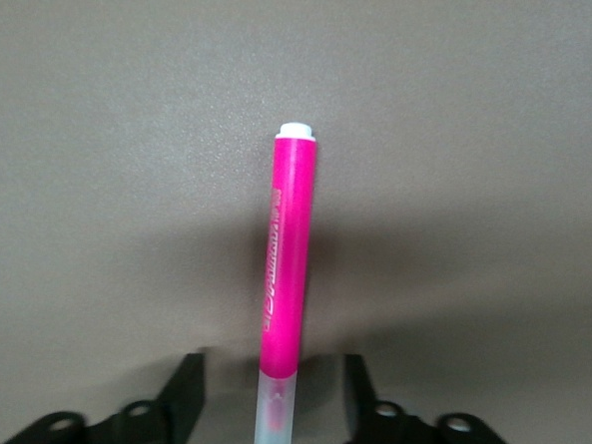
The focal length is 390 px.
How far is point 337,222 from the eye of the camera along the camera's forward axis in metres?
0.149

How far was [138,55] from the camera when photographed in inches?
5.58

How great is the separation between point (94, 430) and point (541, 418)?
170 mm

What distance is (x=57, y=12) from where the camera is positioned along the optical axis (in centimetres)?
14.0

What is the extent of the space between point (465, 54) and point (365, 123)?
44 mm

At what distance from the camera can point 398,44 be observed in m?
0.142

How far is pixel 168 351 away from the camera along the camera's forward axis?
0.154 meters

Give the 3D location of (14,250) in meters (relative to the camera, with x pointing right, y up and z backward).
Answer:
(-0.110, -0.011, -0.149)

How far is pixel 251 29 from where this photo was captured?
0.463 feet

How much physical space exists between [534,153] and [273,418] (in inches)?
5.64

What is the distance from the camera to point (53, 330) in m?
0.153

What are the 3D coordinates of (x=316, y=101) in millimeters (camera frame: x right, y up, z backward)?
(8, 45, -144)

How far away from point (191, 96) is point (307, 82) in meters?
0.044

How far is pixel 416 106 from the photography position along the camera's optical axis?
145 millimetres

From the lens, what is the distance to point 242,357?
155mm

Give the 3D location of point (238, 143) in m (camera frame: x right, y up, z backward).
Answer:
(-0.022, 0.030, -0.146)

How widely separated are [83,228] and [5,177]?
35 millimetres

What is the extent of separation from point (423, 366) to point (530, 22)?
13.8cm
